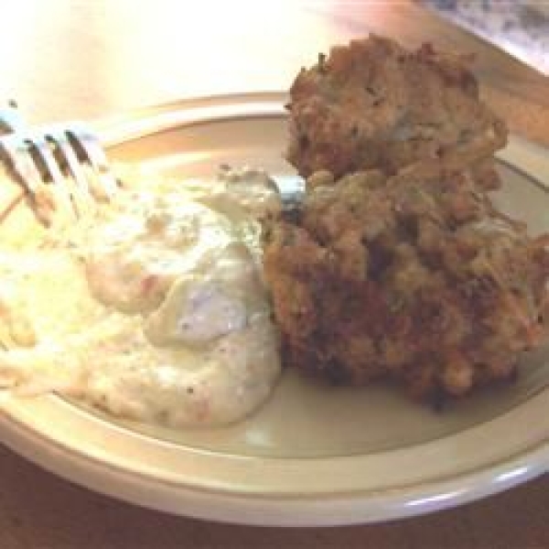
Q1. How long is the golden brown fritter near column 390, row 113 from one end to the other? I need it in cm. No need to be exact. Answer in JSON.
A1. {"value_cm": 8}

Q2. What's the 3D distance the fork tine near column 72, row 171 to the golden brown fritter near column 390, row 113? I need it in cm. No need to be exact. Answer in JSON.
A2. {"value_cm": 12}

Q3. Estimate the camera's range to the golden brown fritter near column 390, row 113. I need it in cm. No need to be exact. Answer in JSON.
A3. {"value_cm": 60}

